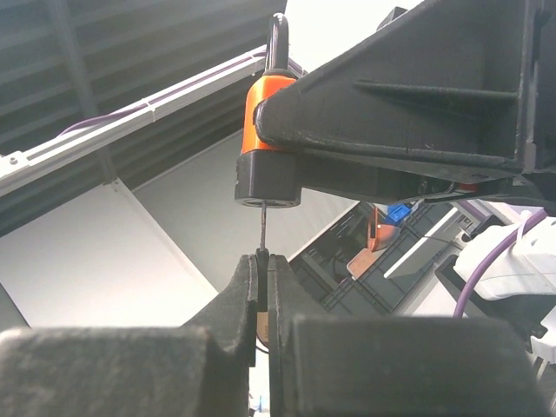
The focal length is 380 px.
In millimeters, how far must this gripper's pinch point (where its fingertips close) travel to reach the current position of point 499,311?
387

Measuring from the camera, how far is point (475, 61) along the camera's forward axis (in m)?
0.128

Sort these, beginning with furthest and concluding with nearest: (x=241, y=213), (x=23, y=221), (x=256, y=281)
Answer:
(x=241, y=213)
(x=23, y=221)
(x=256, y=281)

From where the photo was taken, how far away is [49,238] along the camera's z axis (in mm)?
2213

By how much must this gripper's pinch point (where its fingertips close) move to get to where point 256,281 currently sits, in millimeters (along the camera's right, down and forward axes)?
(4, 2, -39)

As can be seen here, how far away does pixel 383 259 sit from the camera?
2.479 meters

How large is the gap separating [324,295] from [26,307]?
5.874ft

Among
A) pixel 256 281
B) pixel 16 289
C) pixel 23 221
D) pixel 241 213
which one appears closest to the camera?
pixel 256 281

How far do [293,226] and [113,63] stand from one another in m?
1.613

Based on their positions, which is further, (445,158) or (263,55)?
(263,55)

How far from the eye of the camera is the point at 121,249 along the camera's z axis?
2.261 metres

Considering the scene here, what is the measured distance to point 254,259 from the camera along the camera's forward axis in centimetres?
13.1

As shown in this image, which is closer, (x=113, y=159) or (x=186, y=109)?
(x=113, y=159)

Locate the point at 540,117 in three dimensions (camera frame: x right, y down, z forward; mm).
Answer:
(88, -30, 127)

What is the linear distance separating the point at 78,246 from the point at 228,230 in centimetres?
96.1

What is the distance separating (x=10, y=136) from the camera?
182.4cm

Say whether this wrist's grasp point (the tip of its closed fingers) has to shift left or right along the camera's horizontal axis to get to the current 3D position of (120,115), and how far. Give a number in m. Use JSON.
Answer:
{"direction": "left", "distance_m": 0.245}

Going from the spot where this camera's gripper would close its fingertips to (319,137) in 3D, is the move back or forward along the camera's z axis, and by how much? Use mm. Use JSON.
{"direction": "back", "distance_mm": 31}

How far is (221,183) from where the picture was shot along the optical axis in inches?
113.38

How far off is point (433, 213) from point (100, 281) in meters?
2.138

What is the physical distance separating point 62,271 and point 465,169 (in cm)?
241.7

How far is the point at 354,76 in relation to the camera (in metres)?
0.121

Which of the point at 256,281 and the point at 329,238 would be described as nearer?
the point at 256,281

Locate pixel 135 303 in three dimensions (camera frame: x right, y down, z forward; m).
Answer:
(-0.808, 0.538, 2.100)

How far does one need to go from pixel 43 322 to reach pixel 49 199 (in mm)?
735

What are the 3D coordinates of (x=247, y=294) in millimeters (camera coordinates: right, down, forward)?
(-8, 22, 97)

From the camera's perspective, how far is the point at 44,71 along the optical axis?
5.710ft
